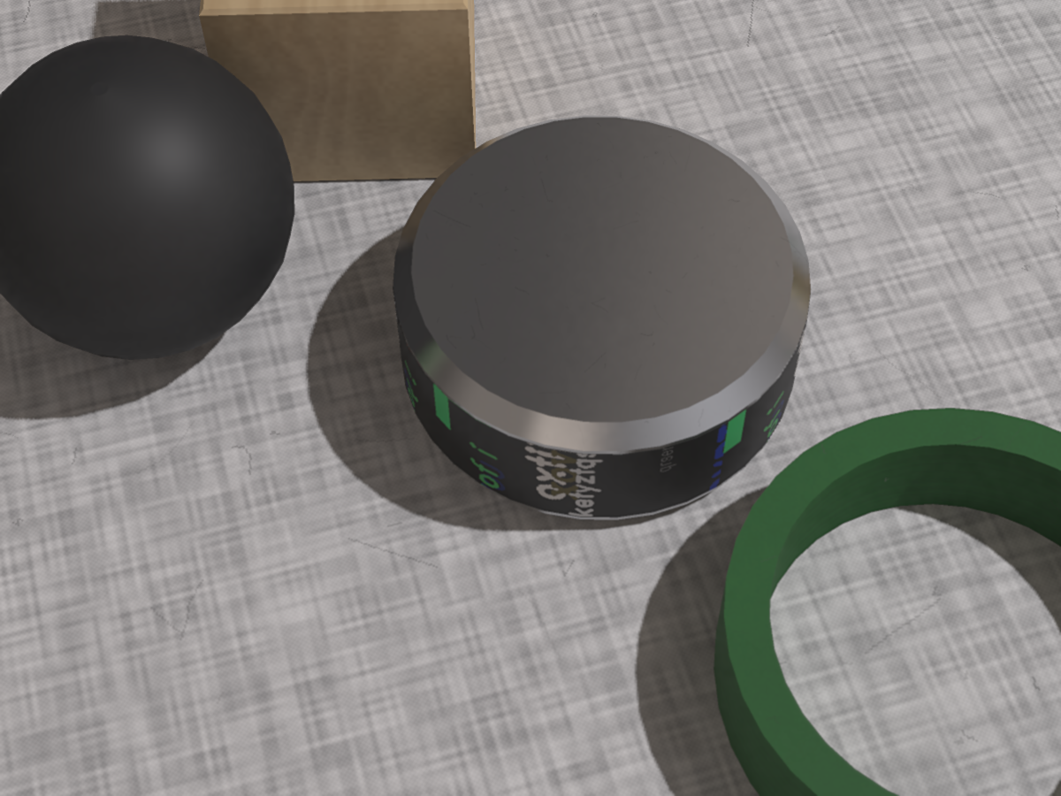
How much distance separates the camera from the block @ (355, 80)?
1. 668mm 2. 386mm
2.
What distance is the can @ (600, 315) from the camera at?
1. 177mm 2. 351mm
2.
Any idea how far the block @ (355, 80) is from the can @ (600, 315)?
1. 82mm 2. 119mm
1.
